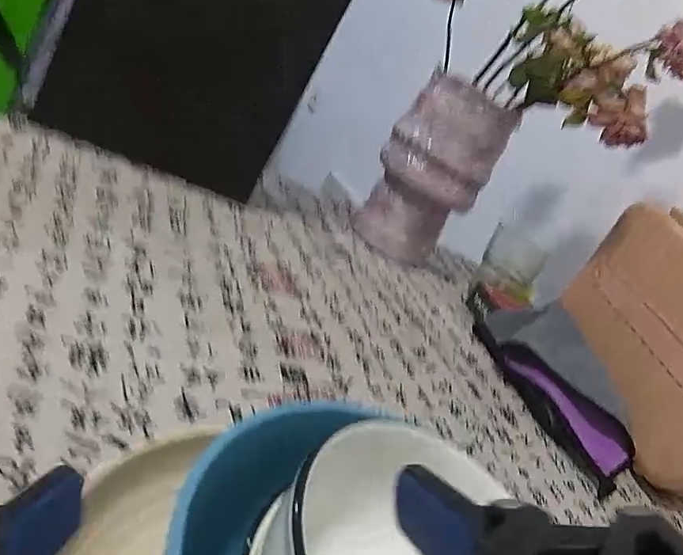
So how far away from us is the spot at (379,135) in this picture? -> 166.5 cm
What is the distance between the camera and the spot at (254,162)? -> 62.2 cm
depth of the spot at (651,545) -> 8.4 cm
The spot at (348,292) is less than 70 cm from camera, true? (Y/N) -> Y
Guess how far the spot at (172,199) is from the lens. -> 56.4 cm
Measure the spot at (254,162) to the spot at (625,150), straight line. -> 64.9 cm
